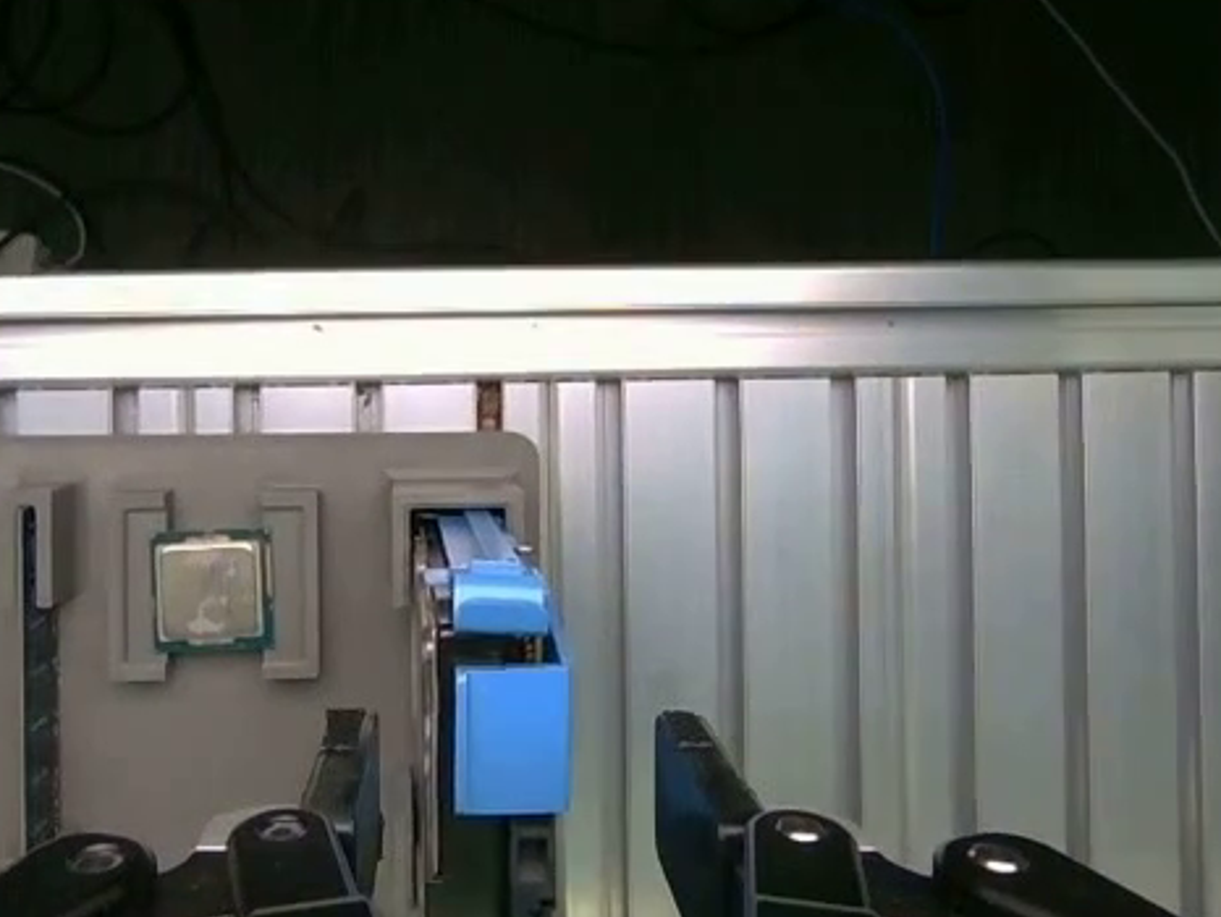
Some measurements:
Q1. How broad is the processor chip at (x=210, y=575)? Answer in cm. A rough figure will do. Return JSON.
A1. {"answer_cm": 3}

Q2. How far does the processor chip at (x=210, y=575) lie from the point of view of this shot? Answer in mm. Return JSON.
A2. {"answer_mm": 319}

